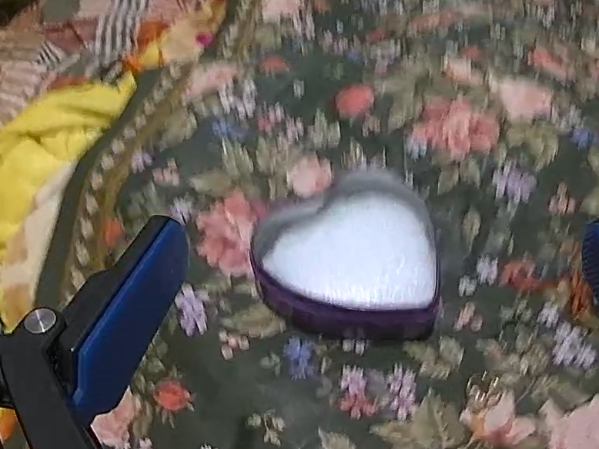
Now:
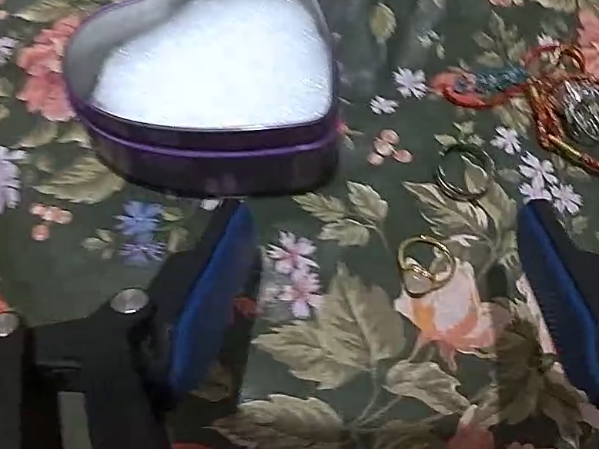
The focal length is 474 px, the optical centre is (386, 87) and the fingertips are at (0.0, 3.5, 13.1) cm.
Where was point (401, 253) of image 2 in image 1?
[468, 385]
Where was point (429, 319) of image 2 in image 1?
[480, 425]
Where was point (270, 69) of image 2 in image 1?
[393, 262]
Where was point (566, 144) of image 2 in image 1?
[590, 318]
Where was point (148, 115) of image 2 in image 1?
[308, 287]
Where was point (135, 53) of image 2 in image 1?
[298, 239]
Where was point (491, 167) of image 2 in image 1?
[535, 333]
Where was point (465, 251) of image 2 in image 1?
[509, 386]
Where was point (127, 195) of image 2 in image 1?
[289, 333]
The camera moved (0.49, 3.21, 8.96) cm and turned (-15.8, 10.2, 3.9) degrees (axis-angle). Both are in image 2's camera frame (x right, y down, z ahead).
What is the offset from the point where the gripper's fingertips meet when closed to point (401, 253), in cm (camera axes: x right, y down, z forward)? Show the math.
Same point in image 1: (468, 385)
Lens distortion: too large to triangulate
Estimated depth ≈ 14.2 cm
Right of the camera ≈ 0.5 cm
Down from the camera ≈ 5.2 cm
From the fingertips = (right, down, depth) - fingertips = (0.5, 5.2, 14.2) - (0.0, 3.5, 13.1) = (0.5, 1.7, 1.1) cm
Between the fingers? no
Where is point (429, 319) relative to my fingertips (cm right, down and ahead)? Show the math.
Same point in image 1: (480, 425)
Lens distortion: too large to triangulate
Estimated depth ≈ 12.8 cm
Right of the camera ≈ 1.3 cm
Down from the camera ≈ 6.9 cm
From the fingertips = (right, down, depth) - fingertips = (1.3, 6.9, 12.8) - (0.0, 3.5, 13.1) = (1.3, 3.4, -0.3) cm
Between the fingers? no
